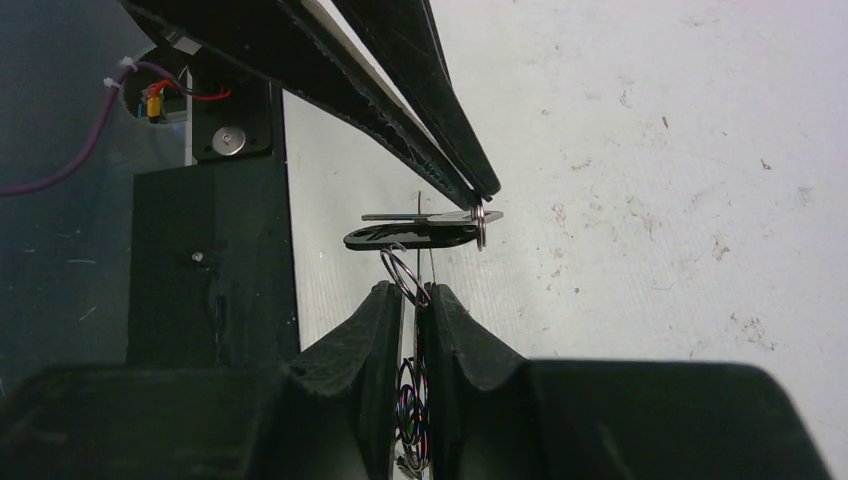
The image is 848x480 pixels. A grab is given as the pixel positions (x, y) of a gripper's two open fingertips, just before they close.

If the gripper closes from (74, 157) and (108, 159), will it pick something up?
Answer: Yes

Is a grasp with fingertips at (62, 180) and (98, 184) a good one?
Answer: Yes

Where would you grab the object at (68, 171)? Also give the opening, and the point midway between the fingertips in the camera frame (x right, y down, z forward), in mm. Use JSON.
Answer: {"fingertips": [[70, 141], [113, 173]], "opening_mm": 57, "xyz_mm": [-292, -73, 380]}

